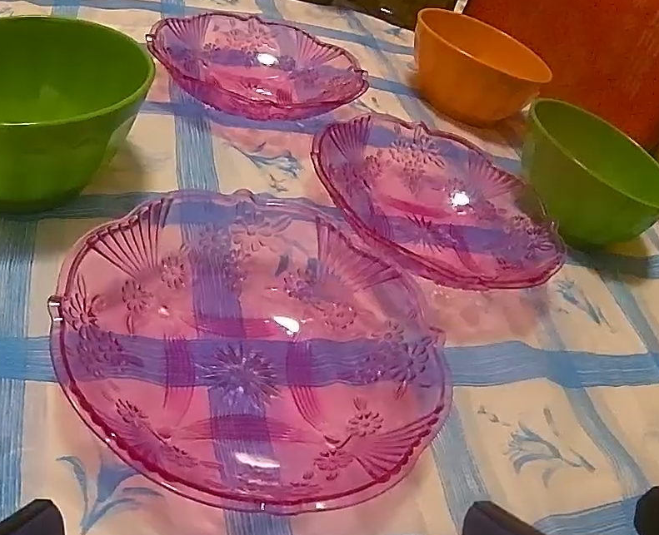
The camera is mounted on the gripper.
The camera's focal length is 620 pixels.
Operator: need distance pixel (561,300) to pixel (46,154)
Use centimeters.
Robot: 34.8 cm or so.
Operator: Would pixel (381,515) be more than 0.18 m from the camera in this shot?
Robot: Yes.
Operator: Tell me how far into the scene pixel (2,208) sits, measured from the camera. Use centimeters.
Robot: Around 31.7 cm.
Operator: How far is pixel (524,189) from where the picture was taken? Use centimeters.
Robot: Around 44.9 cm.
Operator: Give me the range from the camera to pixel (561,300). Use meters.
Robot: About 0.427 m from the camera.
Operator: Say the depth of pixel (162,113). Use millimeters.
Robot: Close to 440 mm.
